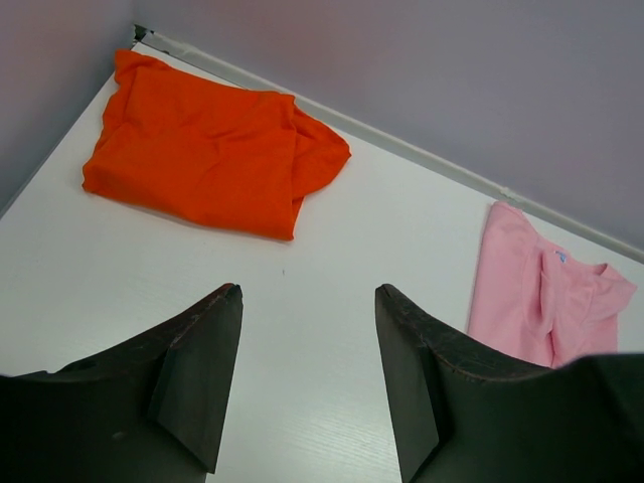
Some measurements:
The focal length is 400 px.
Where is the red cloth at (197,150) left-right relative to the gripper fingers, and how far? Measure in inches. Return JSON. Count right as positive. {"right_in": -5.5}
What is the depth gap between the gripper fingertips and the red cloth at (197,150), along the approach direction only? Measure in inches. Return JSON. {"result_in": 11.3}
